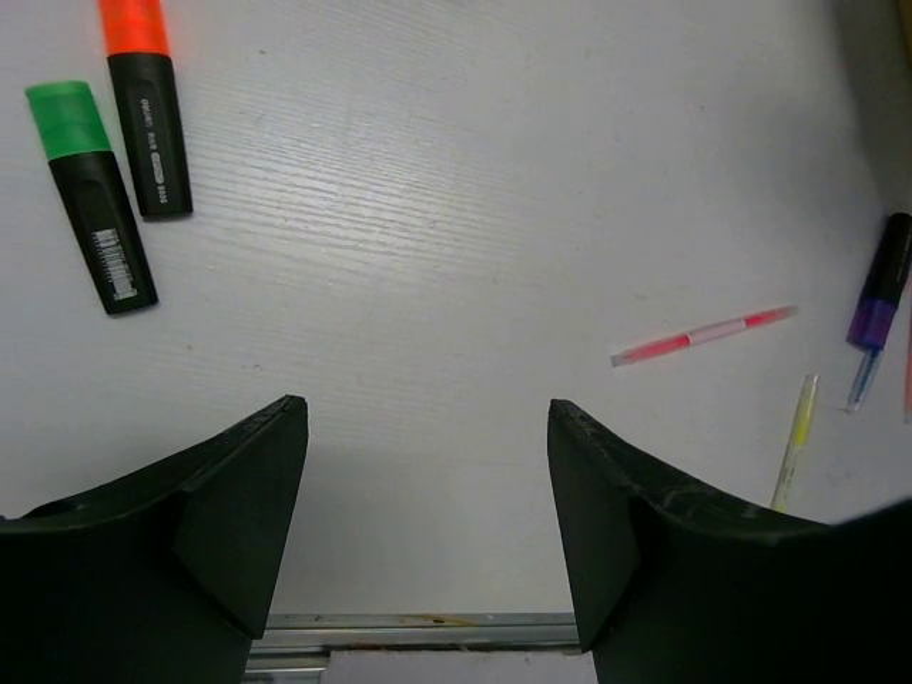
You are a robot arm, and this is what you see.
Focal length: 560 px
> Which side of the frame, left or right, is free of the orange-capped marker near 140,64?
Right
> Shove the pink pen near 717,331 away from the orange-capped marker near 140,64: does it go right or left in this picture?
Right
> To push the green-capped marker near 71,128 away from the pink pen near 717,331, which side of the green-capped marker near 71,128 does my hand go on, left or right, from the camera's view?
Right
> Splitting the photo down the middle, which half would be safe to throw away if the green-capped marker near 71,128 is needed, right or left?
Right
